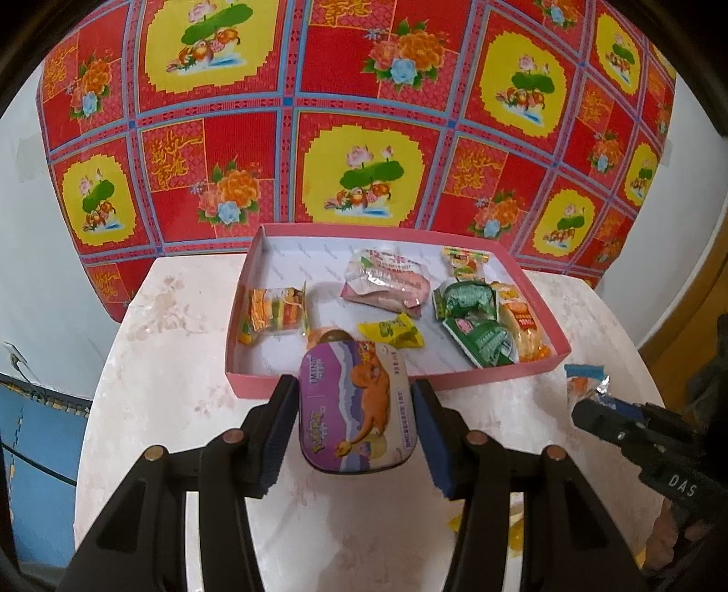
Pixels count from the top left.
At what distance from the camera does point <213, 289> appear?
Around 9.2 in.
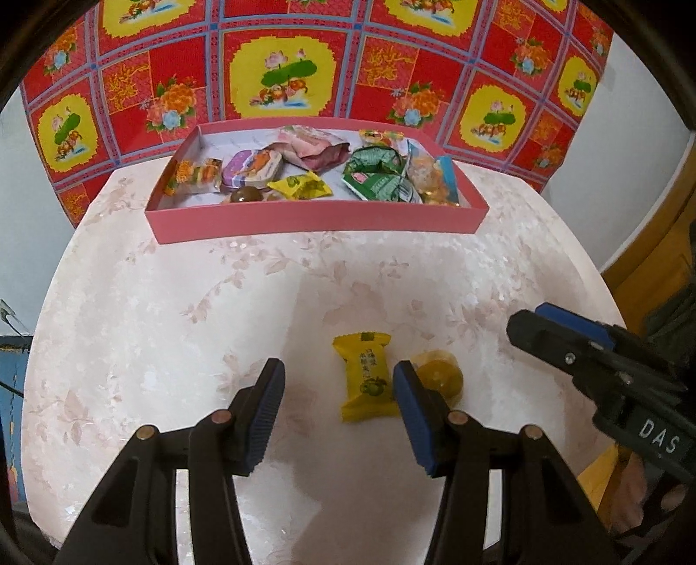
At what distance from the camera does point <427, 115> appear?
Around 10.7 in.
